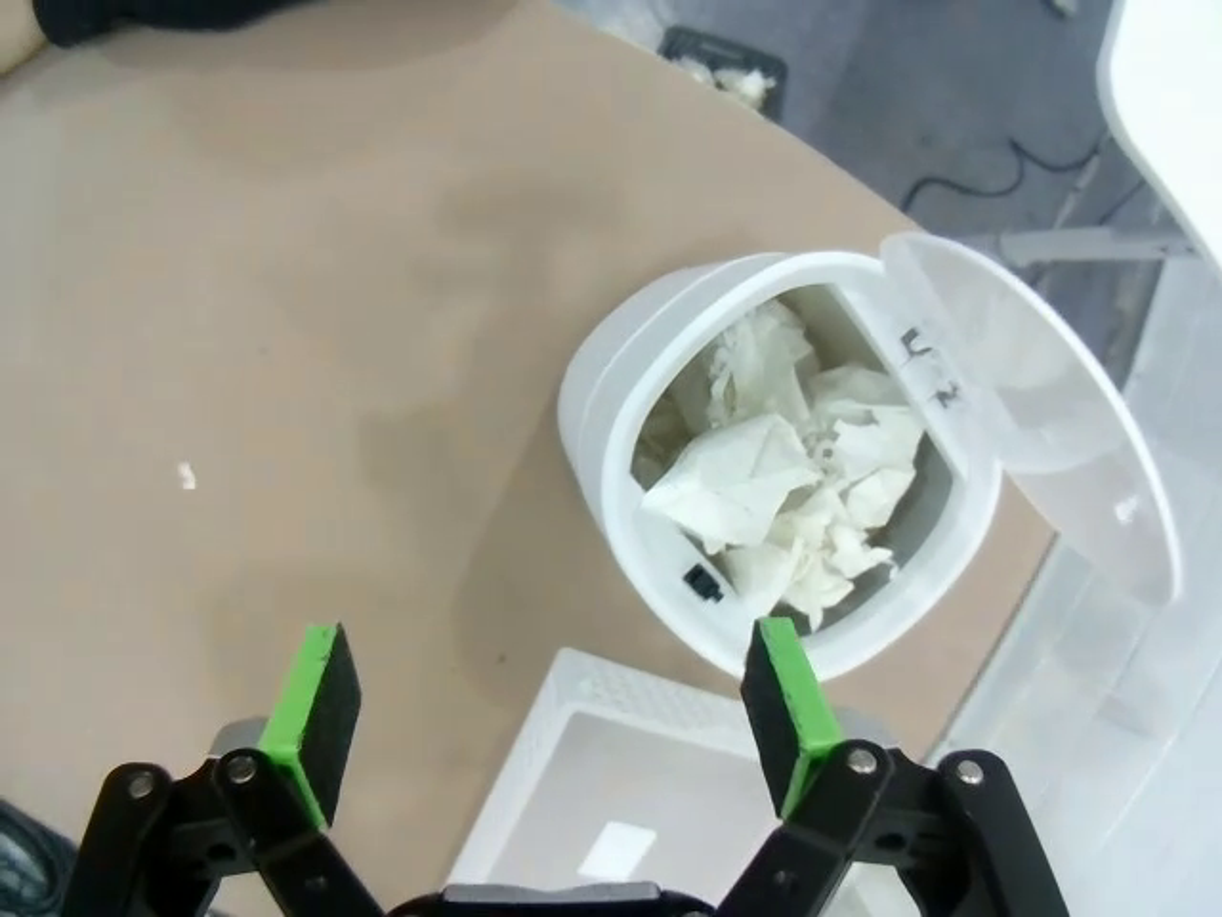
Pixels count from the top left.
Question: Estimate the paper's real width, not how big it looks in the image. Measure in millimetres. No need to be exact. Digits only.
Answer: 47

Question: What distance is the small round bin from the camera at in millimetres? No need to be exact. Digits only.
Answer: 202

